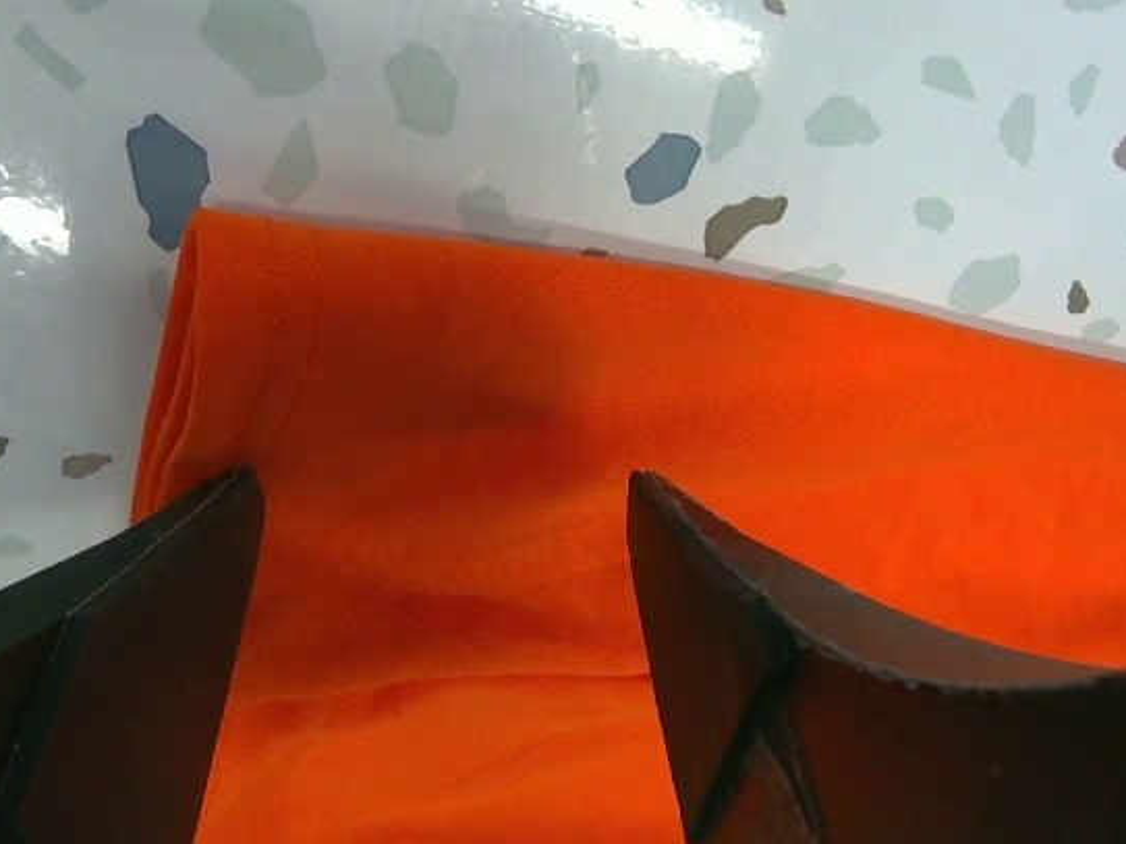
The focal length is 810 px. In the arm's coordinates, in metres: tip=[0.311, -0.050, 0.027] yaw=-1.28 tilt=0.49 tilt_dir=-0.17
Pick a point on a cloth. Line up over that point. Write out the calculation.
Cloth: pixel (442, 407)
Going straight down, the gripper lands at: (434, 466)
Offset right in the image ~ 0.002 m
Offset up in the image ~ 0.012 m
Image right, in the arm's axes = (cos(yaw), sin(yaw)) = (cos(-1.28), sin(-1.28)) = (0.287, -0.958)
Image up, in the arm's axes = (-sin(yaw), cos(yaw)) = (0.958, 0.287)
Move = offset right * image right + offset up * image up = 0.002 * (0.287, -0.958) + 0.012 * (0.958, 0.287) = (0.012, 0.002) m
New position = tip + move = (0.311, -0.050) + (0.012, 0.002) = (0.323, -0.048) m
Length of the move = sqrt(0.012**2 + 0.002**2) = 0.012 m
Already lined up (within 0.02 m)? 0.012 < 0.02, so yes
